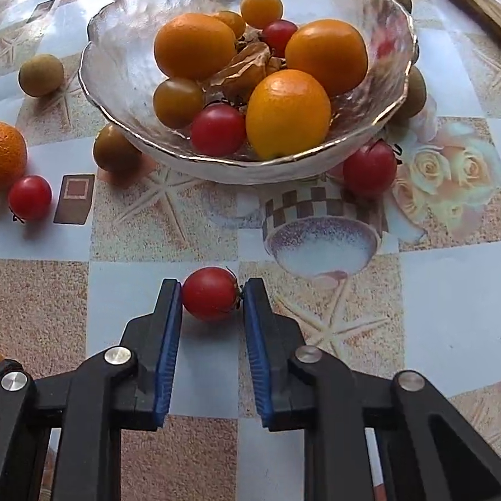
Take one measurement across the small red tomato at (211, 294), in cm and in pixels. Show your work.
Real span: about 2.0 cm
Opposite edges: (211, 266), (211, 321)
Span in pixels = 321 - 266 = 55 px
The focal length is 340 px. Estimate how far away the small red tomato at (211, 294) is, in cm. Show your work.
Depth = focal length * real span / span in pixels = 340 * 2.0 / 55 = 12.4 cm
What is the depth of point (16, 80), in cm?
19.5
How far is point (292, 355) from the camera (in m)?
0.078
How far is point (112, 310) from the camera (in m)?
0.137
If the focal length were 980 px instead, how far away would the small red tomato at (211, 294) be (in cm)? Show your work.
Depth = focal length * real span / span in pixels = 980 * 2.0 / 55 = 35.6 cm
